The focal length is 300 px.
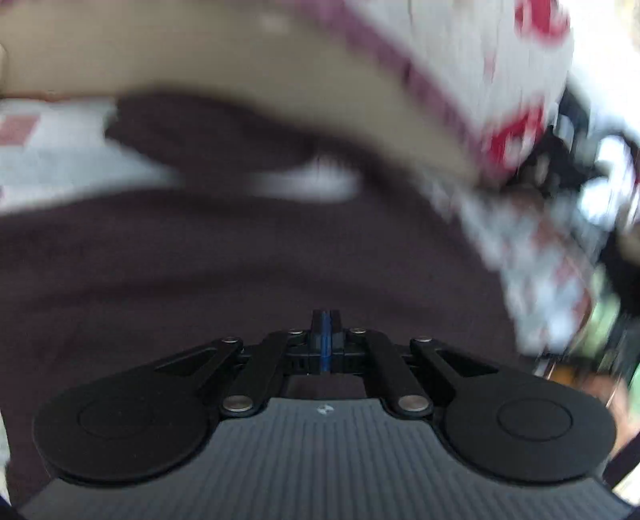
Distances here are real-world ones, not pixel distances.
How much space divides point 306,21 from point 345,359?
36.5 centimetres

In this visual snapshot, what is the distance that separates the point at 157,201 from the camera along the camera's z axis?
0.876ft

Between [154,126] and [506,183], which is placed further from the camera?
[506,183]

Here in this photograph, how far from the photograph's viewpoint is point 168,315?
0.722 feet

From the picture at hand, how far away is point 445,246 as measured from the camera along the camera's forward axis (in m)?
0.460

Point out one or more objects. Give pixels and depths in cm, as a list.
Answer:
- sweater [240,260]: 28.1 cm

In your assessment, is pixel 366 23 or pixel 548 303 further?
pixel 548 303

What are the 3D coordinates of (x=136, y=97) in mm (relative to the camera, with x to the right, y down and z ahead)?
(-239, -195, 283)

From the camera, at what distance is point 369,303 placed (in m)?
0.324

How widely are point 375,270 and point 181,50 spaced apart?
0.358 metres

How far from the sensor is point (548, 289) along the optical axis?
2.176ft

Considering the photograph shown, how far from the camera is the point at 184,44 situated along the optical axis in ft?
0.837

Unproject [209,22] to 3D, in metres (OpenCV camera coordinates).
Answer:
(-0.132, -0.260, 0.245)

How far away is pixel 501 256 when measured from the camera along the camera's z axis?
699mm

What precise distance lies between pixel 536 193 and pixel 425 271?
2.194ft

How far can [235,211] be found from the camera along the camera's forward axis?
30.8cm

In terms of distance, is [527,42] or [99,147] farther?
[527,42]

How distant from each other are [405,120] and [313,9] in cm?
28.0
